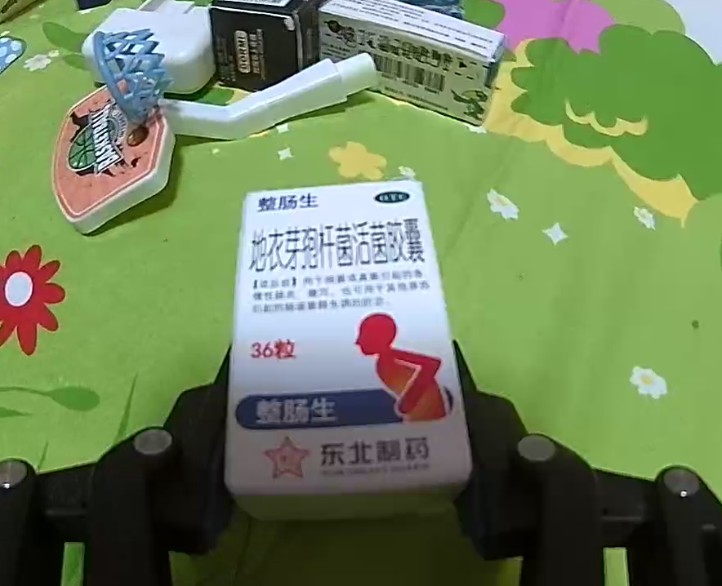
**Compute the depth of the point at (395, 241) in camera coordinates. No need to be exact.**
10 centimetres

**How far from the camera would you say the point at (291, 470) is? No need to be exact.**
8 centimetres

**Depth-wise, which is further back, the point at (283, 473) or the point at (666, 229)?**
The point at (666, 229)

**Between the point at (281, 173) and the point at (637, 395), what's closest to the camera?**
The point at (637, 395)

